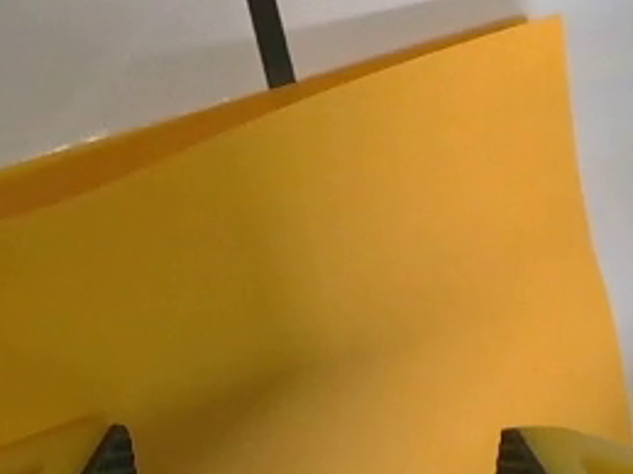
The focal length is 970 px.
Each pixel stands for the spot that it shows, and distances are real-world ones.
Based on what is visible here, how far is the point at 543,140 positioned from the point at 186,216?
5.8cm

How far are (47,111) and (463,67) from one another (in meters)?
0.057

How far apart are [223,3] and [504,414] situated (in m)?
0.067

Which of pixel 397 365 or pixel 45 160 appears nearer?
pixel 45 160

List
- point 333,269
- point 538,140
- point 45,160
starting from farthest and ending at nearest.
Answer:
point 538,140 > point 333,269 > point 45,160

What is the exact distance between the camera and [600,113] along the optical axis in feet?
0.475

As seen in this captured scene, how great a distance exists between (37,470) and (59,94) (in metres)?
0.036

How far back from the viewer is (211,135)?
0.105 m

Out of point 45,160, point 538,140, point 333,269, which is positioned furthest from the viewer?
point 538,140

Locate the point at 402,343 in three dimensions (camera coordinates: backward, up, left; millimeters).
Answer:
(-123, -13, -11)

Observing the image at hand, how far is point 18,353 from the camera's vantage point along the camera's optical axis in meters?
0.093

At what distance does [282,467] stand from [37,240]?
4.0 centimetres

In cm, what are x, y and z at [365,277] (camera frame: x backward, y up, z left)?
(-11.8, -0.5, -0.6)

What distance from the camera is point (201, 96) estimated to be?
104mm

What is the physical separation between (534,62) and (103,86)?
65 millimetres

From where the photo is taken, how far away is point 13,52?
0.301 feet

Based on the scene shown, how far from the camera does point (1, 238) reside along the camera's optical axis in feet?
0.298

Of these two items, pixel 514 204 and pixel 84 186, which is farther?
pixel 514 204

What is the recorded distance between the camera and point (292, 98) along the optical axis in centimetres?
11.1

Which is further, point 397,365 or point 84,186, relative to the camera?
point 397,365

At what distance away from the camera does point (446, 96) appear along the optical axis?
0.411ft

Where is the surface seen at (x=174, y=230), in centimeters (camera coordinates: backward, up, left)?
(-10.2, 0.1, 1.5)

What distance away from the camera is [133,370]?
0.328ft
